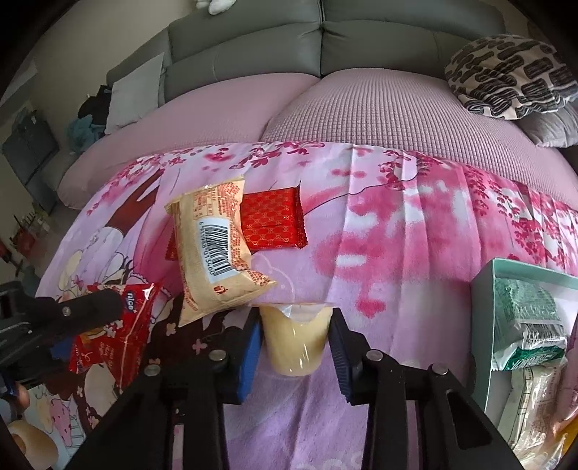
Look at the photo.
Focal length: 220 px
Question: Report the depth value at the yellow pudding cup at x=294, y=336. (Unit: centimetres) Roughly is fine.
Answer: 9 centimetres

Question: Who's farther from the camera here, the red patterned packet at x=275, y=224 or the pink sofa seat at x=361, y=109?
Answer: The pink sofa seat

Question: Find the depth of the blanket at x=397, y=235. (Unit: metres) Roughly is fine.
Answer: 0.15 metres

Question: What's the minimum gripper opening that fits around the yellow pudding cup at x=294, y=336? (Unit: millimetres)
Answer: 30 millimetres

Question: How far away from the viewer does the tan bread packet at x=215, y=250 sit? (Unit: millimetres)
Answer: 117 millimetres

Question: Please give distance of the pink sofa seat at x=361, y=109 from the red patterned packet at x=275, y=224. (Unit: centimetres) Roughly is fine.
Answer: 26 centimetres

